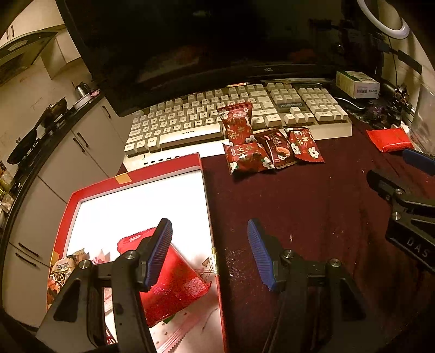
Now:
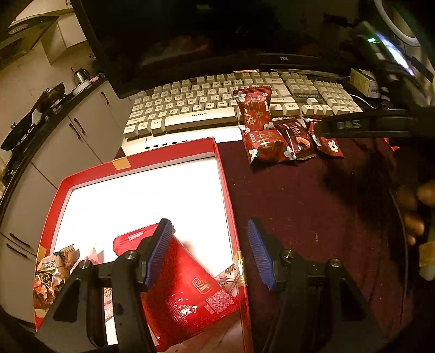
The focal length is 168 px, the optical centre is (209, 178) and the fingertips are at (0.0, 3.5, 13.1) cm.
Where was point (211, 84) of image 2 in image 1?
[200, 102]
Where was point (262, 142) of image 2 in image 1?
[241, 155]
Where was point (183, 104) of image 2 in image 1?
[175, 123]
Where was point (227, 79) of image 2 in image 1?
[215, 96]
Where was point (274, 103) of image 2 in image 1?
[256, 116]
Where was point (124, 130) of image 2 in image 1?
[125, 148]
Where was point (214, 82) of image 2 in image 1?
[203, 100]
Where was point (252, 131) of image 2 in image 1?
[234, 145]
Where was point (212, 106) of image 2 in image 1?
[200, 123]
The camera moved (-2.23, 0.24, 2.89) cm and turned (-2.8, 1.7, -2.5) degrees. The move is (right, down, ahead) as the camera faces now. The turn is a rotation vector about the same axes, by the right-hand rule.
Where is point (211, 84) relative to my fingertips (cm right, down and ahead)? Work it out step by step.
In image 1: (200, 102)
Lens distortion: large, but it has little effect on this depth
Corrected for the turn = (200, 102) rotated by (2.8, -1.7, 2.5) degrees = (198, 91)
Disparity in x = 198 - 211 = -13 px
Pixels from centre = 198 - 209 = -11 px
Depth = (focal length * move right - pixels from centre * move ahead) / disparity = (168 * (-2.23) - (-11) * 2.89) / (-13) = (-374.64 - (-31.79)) / (-13) = -342.85 / (-13) = 26.4 cm
Right of the camera: about 0.3 cm
Down from the camera: about -16.6 cm
From the fingertips = (right, down, depth) - fingertips = (0.3, -16.6, 26.4) - (0.0, 3.5, 13.1) = (0.3, -20.1, 13.3) cm
If I closed now, would that point be between the fingertips? no
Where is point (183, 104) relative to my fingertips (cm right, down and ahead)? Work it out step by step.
In image 1: (175, 123)
Lens distortion: small
Corrected for the turn = (175, 123) rotated by (2.8, -1.7, 2.5) degrees = (172, 112)
Disparity in x = 172 - 183 = -11 px
Pixels from centre = 172 - 209 = -37 px
Depth = (focal length * move right - pixels from centre * move ahead) / disparity = (168 * (-2.23) - (-37) * 2.89) / (-11) = (-374.64 - (-106.93)) / (-11) = -267.71 / (-11) = 24.3 cm
Right of the camera: about -4.1 cm
Down from the camera: about -11.5 cm
From the fingertips = (right, down, depth) - fingertips = (-4.1, -11.5, 24.3) - (0.0, 3.5, 13.1) = (-4.1, -15.0, 11.2) cm
If I closed now, would that point be between the fingertips? no
